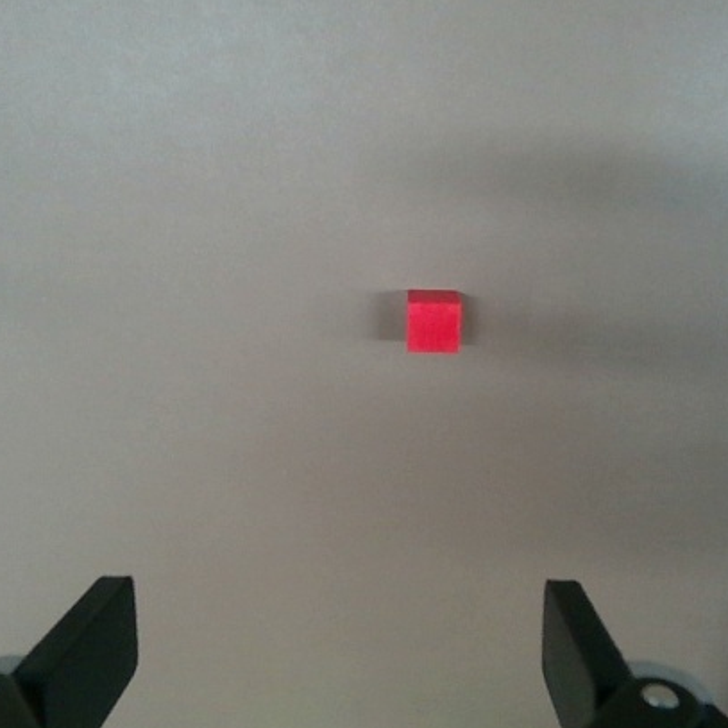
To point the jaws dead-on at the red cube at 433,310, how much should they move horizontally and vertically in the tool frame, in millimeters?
right: 42 mm, up: 70 mm
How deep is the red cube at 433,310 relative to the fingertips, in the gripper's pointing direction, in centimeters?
29.4 cm
